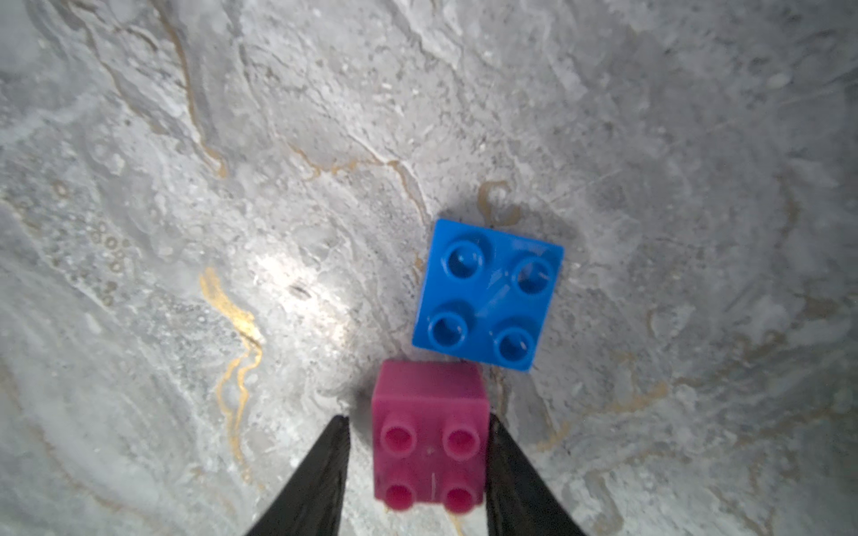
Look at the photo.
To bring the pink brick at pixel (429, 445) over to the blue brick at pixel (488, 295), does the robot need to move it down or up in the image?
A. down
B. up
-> B
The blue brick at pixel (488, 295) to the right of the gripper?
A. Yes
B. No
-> A
